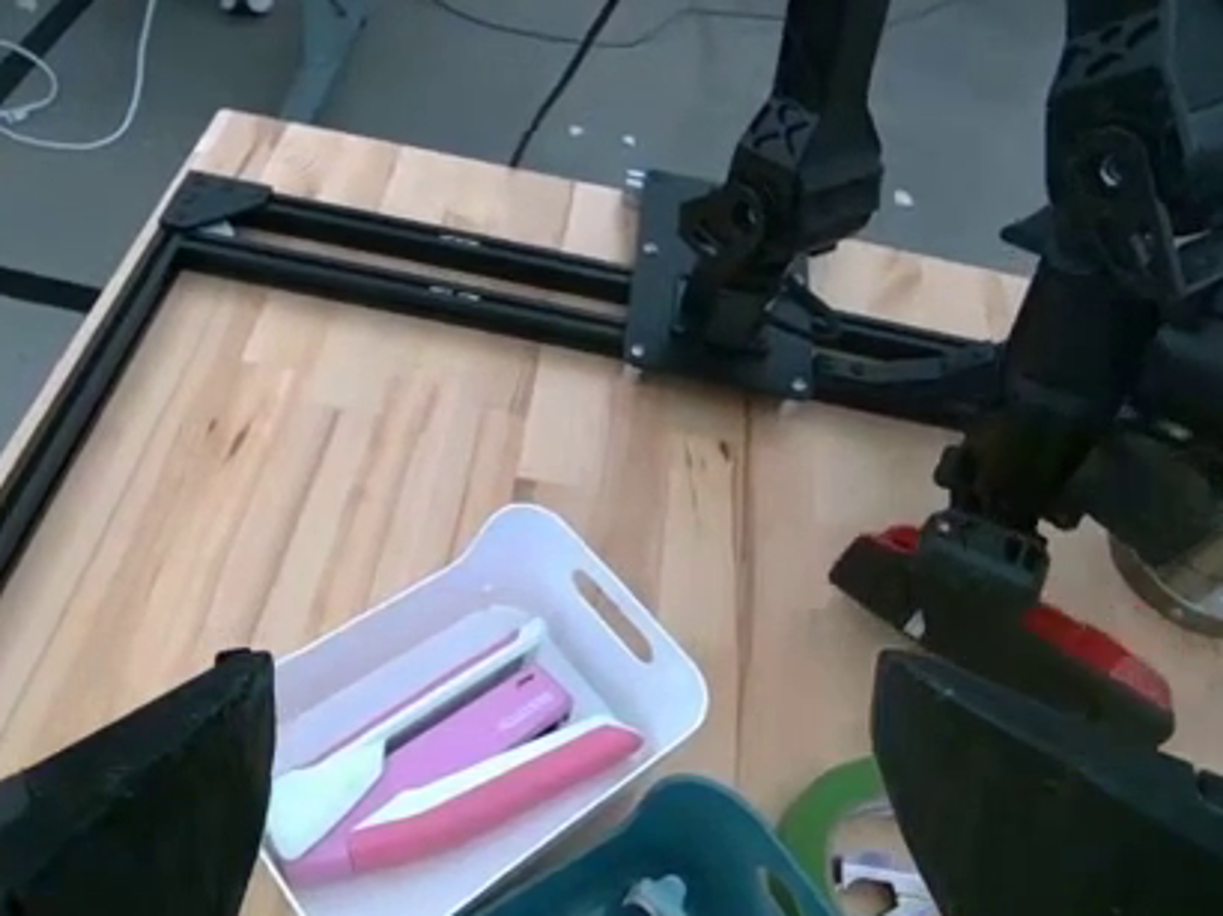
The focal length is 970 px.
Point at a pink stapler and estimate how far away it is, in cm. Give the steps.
Position in the image: (484, 759)
Opposite edges: (281, 857), (567, 697)
Size in the image = √((567 - 281)² + (857 - 697)²) = 328 px
True size ≈ 15.0 cm
Distance = focal length · true size / size in the image = 970 · 15.0 / 328 = 44.4 cm
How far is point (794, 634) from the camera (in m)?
0.545
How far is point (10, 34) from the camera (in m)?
2.289
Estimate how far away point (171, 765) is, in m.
0.078
